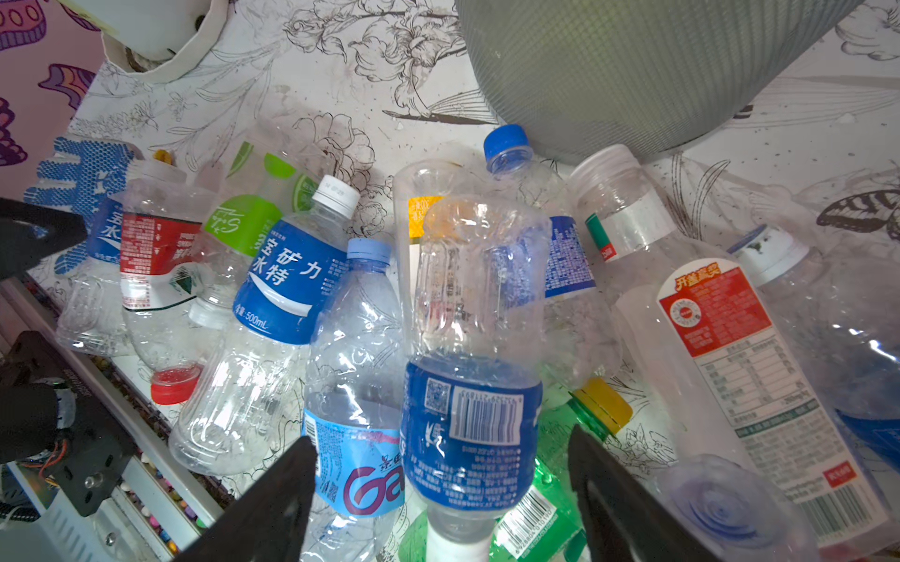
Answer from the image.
For the fingers to point straight at the white cap located at (335, 194), how much horizontal and vertical travel is needed (mm)? Leave out the unit. Use signs: + is left and up.
Answer: 81, 33
how much distance between gripper fingers and the dark blue label located at (298, 268)
Use mm. Leave out the unit.
Answer: 164
After going 60 mm forward, am I still short of the blue-labelled bottle located at (258, 364)? True or false?
Answer: True.
Give me the side offset to the blue-labelled bottle located at (258, 364), measured from the fingertips. Use mm. Leave out the unit. Use signs: + is left.
Answer: 140
